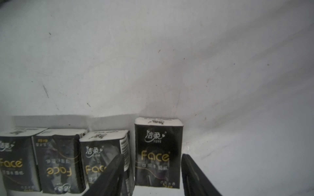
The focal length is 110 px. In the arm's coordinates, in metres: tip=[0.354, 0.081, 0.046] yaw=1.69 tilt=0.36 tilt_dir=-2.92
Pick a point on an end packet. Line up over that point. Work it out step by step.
End packet: pixel (159, 149)
Going straight down, the gripper lands at: (154, 154)
Error right in the image ≈ 0.005 m
Error up in the image ≈ 0.004 m
Image right, in the arm's axes = (cos(yaw), sin(yaw)) = (cos(1.69), sin(1.69)) = (-0.119, 0.993)
Image up, in the arm's axes = (-sin(yaw), cos(yaw)) = (-0.993, -0.119)
Move = error right × image right + error up × image up = 0.005 × (-0.119, 0.993) + 0.004 × (-0.993, -0.119) = (-0.005, 0.004) m
Target = tip + move = (0.354, 0.081) + (-0.005, 0.004) = (0.349, 0.085) m
Length of the move = √((-0.005)² + 0.004²) = 0.006 m
Lined up to begin with (within 0.02 m)? 0.006 < 0.02, so yes
